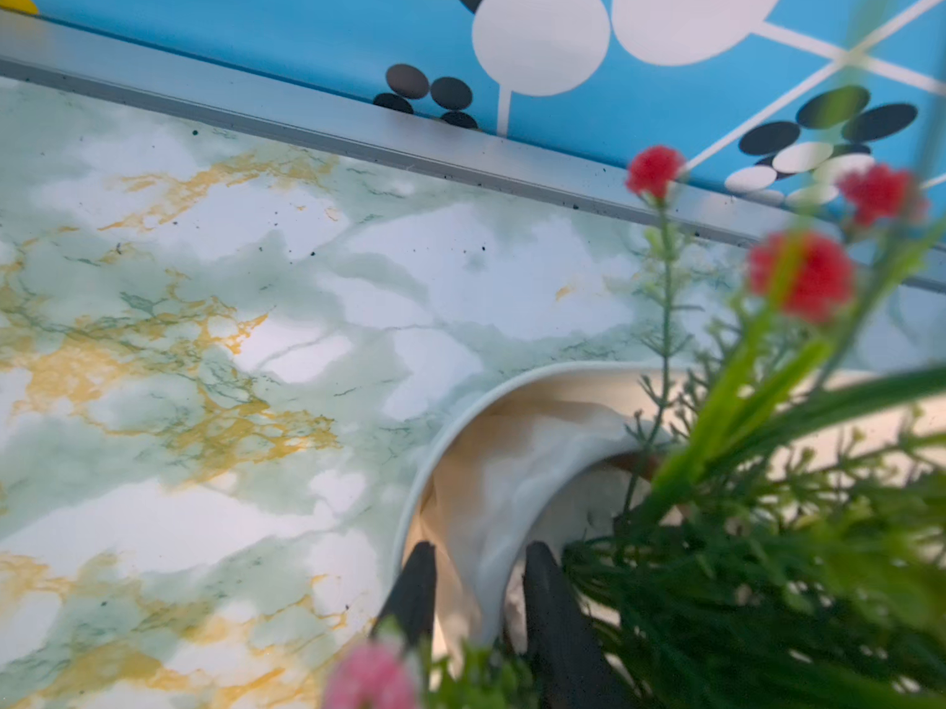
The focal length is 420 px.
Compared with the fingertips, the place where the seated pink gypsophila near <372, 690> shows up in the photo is lower.
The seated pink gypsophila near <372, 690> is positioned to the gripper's left.
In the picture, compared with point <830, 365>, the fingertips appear lower.
